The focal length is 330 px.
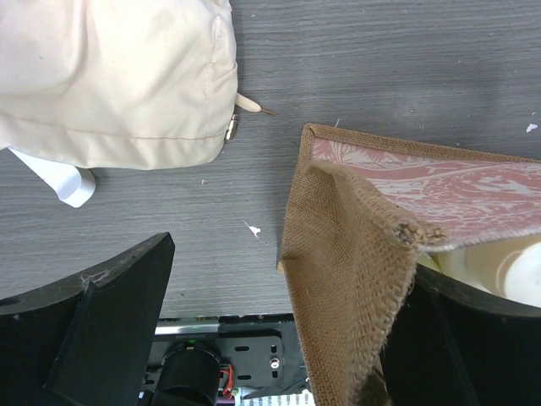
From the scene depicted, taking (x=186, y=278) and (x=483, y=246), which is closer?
(x=483, y=246)

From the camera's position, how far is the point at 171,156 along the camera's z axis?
0.267 m

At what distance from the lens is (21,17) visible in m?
0.205

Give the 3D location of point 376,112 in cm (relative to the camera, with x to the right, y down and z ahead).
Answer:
(9.6, -8.3, 30.0)

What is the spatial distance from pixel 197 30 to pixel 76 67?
0.281ft

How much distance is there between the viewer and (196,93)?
264 millimetres

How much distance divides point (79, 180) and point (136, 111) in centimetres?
9.0

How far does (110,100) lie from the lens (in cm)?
24.0

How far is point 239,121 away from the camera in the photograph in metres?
0.300

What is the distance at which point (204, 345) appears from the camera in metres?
0.356

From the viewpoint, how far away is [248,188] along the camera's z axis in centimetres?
32.0

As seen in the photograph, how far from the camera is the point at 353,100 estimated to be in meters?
0.297

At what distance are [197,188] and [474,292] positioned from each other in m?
0.266

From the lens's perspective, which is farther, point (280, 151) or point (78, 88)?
point (280, 151)

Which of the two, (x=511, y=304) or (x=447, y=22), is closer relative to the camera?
(x=511, y=304)

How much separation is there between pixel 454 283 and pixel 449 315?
1.7cm

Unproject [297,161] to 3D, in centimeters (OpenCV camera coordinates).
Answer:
(2.5, -4.0, 31.2)

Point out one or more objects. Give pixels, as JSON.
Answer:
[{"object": "boxy tan canvas bag", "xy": [338, 255]}]
